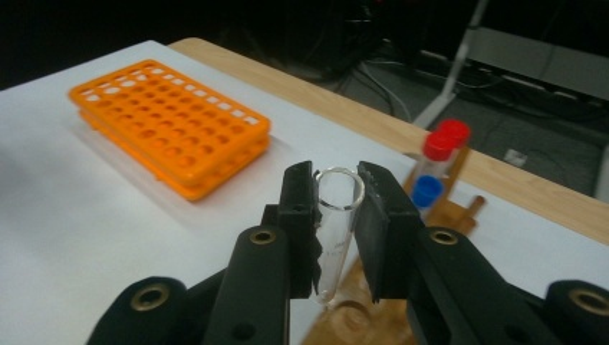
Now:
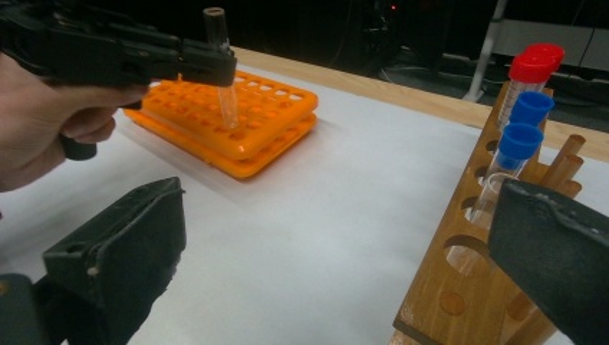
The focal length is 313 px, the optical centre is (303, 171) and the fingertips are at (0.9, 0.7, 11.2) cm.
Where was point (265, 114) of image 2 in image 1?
[218, 137]
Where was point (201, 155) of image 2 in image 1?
[153, 172]
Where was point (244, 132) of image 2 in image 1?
[196, 157]
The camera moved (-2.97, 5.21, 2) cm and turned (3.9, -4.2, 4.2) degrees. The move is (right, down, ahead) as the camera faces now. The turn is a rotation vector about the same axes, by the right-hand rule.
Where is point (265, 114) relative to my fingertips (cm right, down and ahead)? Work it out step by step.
Match in image 1: (218, 137)
Lens distortion: small
Corrected for the turn = (218, 137) rotated by (-3.9, 4.2, -4.2) degrees = (241, 164)
Parallax in y = 164 - 114 = 50 px
Pixels from centre = 164 - 171 = -7 px
Depth = (focal length × move down - pixels from centre × move ahead) / parallax = (313 × 5.21 - (-7) × 2) / 50 = (1630.73 - (-14)) / 50 = 1644.73 / 50 = 32.9 cm
Right of the camera = (x - centre x) × depth / focal length = (265 - 303) × 32.9 / 313 = -4.0 cm
Down from the camera = (y - centre y) × depth / focal length = (114 - 171) × 32.9 / 313 = -6.0 cm
Offset = (right, down, depth) - fingertips = (-4.0, -6.0, 32.9) - (0.9, 0.7, 11.2) = (-4.9, -6.7, 21.7) cm
Between the fingers? no
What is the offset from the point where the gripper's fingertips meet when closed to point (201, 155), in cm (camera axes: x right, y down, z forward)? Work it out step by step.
Match in image 1: (153, 172)
Lens distortion: small
Corrected for the turn = (153, 172) rotated by (-3.9, 4.2, -4.2) degrees = (181, 203)
Parallax in y = 203 - 155 = 48 px
Pixels from centre = 203 - 171 = 32 px
Depth = (focal length × move down - pixels from centre × move ahead) / parallax = (313 × 5.21 - 32 × 2) / 48 = (1630.73 - 64) / 48 = 1566.73 / 48 = 32.6 cm
Right of the camera = (x - centre x) × depth / focal length = (201 - 303) × 32.6 / 313 = -10.6 cm
Down from the camera = (y - centre y) × depth / focal length = (155 - 171) × 32.6 / 313 = -1.7 cm
Offset = (right, down, depth) - fingertips = (-10.6, -1.7, 32.6) - (0.9, 0.7, 11.2) = (-11.5, -2.4, 21.4) cm
Between the fingers? no
